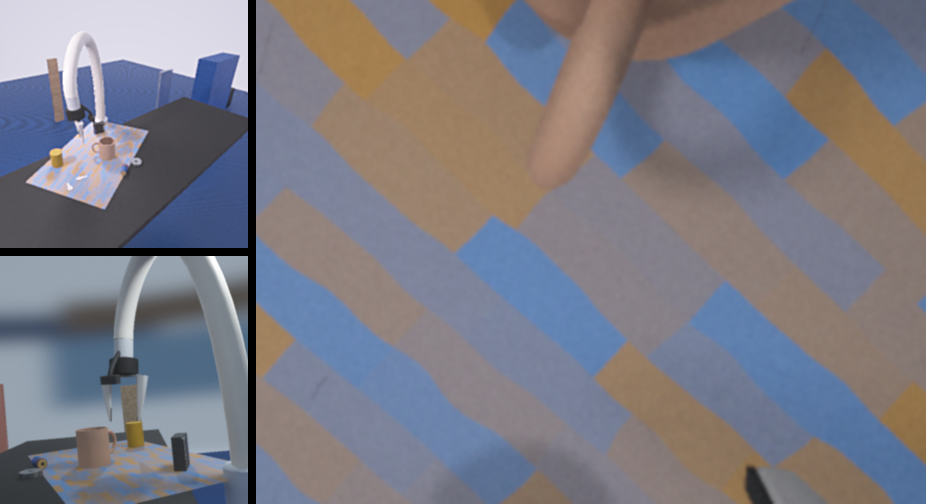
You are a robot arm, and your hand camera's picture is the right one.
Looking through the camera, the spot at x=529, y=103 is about 188 millimeters away.
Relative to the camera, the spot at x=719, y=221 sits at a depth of 198 millimeters.
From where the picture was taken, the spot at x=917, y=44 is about 196 millimeters away.
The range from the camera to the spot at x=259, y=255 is 186 millimeters.
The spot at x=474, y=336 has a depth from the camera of 196 millimeters.
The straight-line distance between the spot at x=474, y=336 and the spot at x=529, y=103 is 66 millimeters.
